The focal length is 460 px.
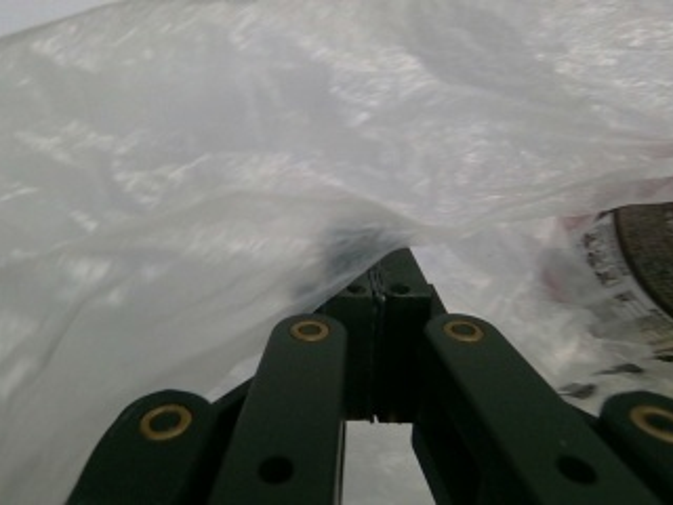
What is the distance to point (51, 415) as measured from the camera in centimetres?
11.4

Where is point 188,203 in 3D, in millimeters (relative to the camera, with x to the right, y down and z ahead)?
(-52, -17, 158)

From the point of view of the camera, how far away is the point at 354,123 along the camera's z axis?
17.1 centimetres

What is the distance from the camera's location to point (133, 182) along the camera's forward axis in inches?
6.22

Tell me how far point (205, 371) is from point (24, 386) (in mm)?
48

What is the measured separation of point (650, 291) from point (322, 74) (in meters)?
0.135

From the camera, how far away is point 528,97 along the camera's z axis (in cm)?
17.7

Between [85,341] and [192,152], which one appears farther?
[192,152]

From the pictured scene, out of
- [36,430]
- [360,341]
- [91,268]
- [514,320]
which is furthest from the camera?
[514,320]

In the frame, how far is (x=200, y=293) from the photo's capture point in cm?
14.1

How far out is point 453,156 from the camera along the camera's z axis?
0.555 feet

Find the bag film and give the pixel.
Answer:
(184, 158)

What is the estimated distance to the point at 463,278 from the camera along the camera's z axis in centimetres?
16.6

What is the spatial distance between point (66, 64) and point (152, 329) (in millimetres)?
112

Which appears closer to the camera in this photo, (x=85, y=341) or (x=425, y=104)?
(x=85, y=341)

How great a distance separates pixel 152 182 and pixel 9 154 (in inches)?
1.94

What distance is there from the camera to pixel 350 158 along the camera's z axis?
0.167 m

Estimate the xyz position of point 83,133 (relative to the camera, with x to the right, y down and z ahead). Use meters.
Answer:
(-0.092, -0.043, 0.160)
